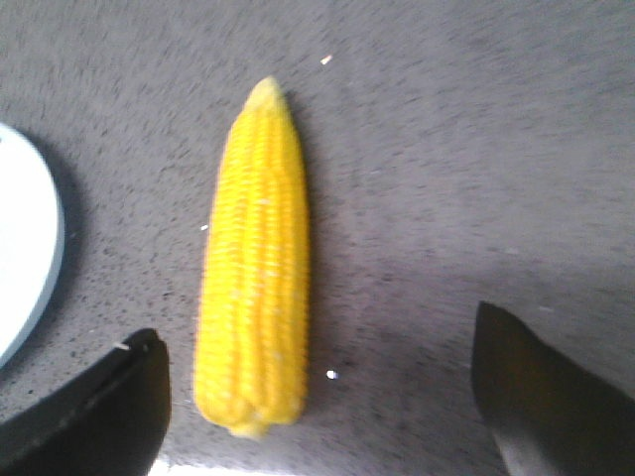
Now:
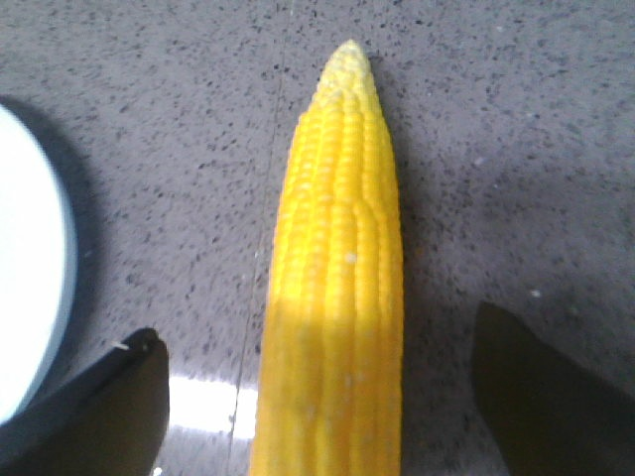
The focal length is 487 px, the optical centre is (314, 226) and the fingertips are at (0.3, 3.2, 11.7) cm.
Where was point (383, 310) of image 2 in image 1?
[287, 237]
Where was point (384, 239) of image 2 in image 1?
[289, 194]
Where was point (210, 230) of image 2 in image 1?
[170, 213]
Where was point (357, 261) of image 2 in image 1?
[269, 204]
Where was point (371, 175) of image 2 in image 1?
[280, 153]
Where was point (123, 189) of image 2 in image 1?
[102, 188]
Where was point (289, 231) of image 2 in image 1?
[222, 191]
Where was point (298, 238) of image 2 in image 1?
[228, 193]
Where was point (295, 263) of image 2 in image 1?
[226, 208]
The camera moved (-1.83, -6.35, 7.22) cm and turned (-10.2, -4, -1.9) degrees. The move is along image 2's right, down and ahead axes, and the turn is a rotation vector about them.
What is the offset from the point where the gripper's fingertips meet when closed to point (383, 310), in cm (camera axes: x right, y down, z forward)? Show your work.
Same point in image 1: (287, 237)
Lens distortion: small
Corrected for the turn = (287, 237) rotated by (10.2, 4, 1.9) degrees = (322, 149)
Disparity in y = 149 − 310 = -161 px
Pixels from centre = 149 − 226 = -77 px
Depth = (focal length × move down − pixels from centre × move ahead) ÷ disparity = (487 × (-6.35) − (-77) × 7.22) ÷ (-161) = (-3092.45 − (-555.94)) ÷ (-161) = -2536.51 ÷ (-161) = 15.8 cm
Right of the camera = (x − centre x) × depth ÷ focal length = (383 − 314) × 15.8 ÷ 487 = 2.2 cm
Down from the camera = (y − centre y) × depth ÷ focal length = (310 − 226) × 15.8 ÷ 487 = 2.7 cm
From the fingertips = (right, down, depth) − fingertips = (2.2, 2.7, 15.8) − (0.3, 3.2, 11.7) = (1.9, -0.5, 4.1) cm
Is that point where the fingertips would close? no
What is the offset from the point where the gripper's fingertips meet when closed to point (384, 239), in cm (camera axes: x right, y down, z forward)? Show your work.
Same point in image 1: (289, 194)
Lens distortion: small
Corrected for the turn = (289, 194) rotated by (10.2, 4, 1.9) degrees = (325, 105)
Disparity in y = 105 − 239 = -134 px
Pixels from centre = 105 − 226 = -121 px
Depth = (focal length × move down − pixels from centre × move ahead) ÷ disparity = (487 × (-6.35) − (-121) × 7.22) ÷ (-134) = (-3092.45 − (-873.62)) ÷ (-134) = -2218.83 ÷ (-134) = 16.6 cm
Right of the camera = (x − centre x) × depth ÷ focal length = (384 − 314) × 16.6 ÷ 487 = 2.4 cm
Down from the camera = (y − centre y) × depth ÷ focal length = (239 − 226) × 16.6 ÷ 487 = 0.4 cm
From the fingertips = (right, down, depth) − fingertips = (2.4, 0.4, 16.6) − (0.3, 3.2, 11.7) = (2.1, -2.8, 4.9) cm
Is that point where the fingertips would close? no
